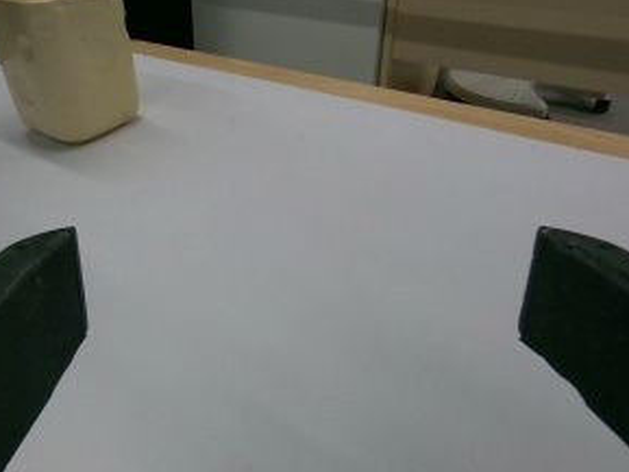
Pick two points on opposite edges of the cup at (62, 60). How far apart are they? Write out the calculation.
Real size ≈ 9.7 cm
Endpoints: (3, 71), (129, 48)
Size in pixels = sqrt((129 - 3)^2 + (71 - 48)^2) = 128 px
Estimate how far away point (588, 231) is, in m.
0.27
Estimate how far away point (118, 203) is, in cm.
30.5
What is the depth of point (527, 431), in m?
0.17
